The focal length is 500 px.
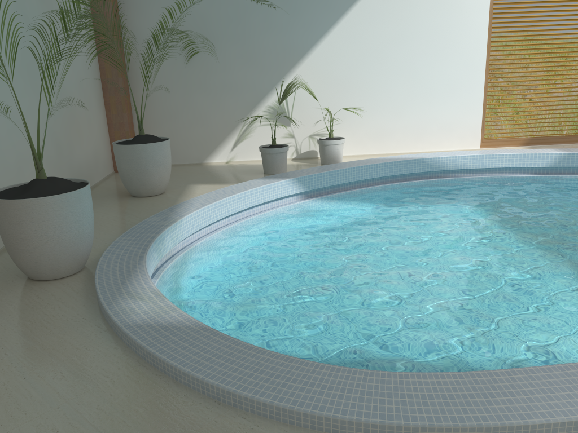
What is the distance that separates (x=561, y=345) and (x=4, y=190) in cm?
390

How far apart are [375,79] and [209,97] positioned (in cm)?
253

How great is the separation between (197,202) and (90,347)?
8.86 feet

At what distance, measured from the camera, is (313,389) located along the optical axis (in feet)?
7.03

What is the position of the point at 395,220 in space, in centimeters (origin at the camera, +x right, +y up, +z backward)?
(117, -5, -548)

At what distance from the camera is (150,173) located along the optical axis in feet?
18.9

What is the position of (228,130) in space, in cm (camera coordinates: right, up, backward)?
(-93, 133, -773)

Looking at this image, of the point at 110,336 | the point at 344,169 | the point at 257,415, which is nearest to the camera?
the point at 257,415

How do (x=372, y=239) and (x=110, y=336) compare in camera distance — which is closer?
(x=110, y=336)

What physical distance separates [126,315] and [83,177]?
153 inches

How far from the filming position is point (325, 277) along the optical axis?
4.10 metres

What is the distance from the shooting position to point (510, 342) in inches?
120

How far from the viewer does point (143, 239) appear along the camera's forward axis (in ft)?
13.7

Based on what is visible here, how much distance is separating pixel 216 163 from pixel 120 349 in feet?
17.7

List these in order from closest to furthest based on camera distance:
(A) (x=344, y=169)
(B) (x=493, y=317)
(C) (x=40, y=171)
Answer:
(B) (x=493, y=317) → (C) (x=40, y=171) → (A) (x=344, y=169)

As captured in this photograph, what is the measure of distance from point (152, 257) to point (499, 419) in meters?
2.89

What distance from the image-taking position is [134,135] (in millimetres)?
7596

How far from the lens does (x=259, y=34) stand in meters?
7.35

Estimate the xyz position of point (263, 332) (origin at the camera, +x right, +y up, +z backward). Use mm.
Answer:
(-169, -763, -3294)

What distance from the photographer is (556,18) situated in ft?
43.9

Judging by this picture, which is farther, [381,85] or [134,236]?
[381,85]

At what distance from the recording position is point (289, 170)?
7.09 meters

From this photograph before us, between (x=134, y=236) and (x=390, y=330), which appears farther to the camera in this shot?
(x=134, y=236)
